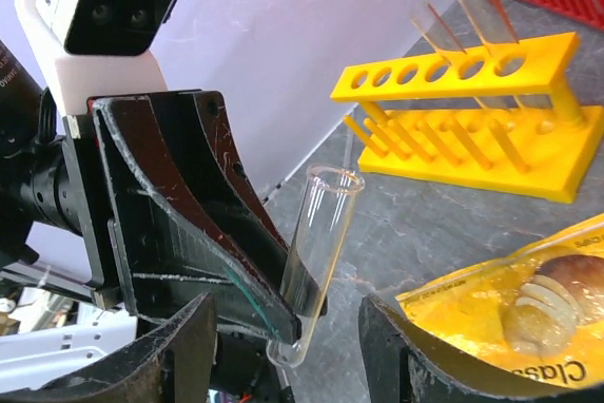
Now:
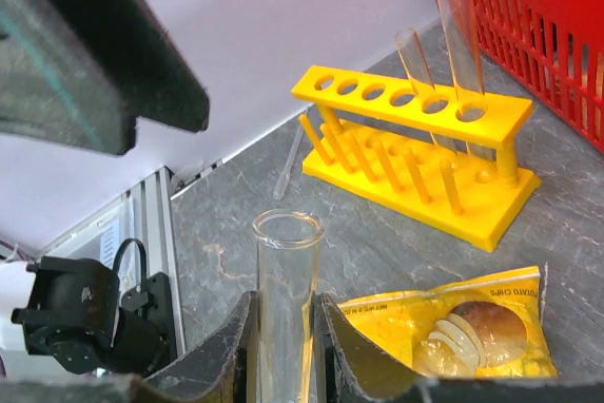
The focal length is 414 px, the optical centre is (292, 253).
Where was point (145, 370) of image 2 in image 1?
[248, 385]
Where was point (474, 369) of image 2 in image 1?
[574, 329]
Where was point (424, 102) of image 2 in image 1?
[459, 69]
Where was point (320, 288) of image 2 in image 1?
[398, 278]
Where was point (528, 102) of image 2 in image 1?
[571, 35]
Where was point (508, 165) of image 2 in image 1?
[568, 107]
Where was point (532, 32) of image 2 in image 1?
out of view
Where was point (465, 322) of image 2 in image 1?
[553, 281]
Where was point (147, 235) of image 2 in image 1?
hidden
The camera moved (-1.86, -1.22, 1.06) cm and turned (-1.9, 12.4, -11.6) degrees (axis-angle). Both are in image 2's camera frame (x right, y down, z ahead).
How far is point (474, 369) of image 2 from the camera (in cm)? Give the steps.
In image 1: (574, 329)
Lens distortion: small
Corrected for the turn = (574, 329) rotated by (1.9, -12.4, 11.6) degrees = (441, 348)
Disparity in x = 441 − 474 = -33 px
Pixels from centre = 441 − 292 = 149 px
Depth = (focal length × move right − pixels from centre × move ahead) / disparity = (414 × (-1.86) − 149 × 1.06) / (-33) = (-770.04 − 157.94) / (-33) = -927.98 / (-33) = 28.1 cm
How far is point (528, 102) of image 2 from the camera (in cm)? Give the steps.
In image 1: (571, 35)
Lens distortion: small
Corrected for the turn = (571, 35) rotated by (1.9, -12.4, 11.6) degrees = (493, 91)
Disparity in x = 493 − 528 = -35 px
Pixels from centre = 493 − 292 = 201 px
Depth = (focal length × move right − pixels from centre × move ahead) / disparity = (414 × (-1.86) − 201 × 1.06) / (-35) = (-770.04 − 213.06) / (-35) = -983.1 / (-35) = 28.1 cm
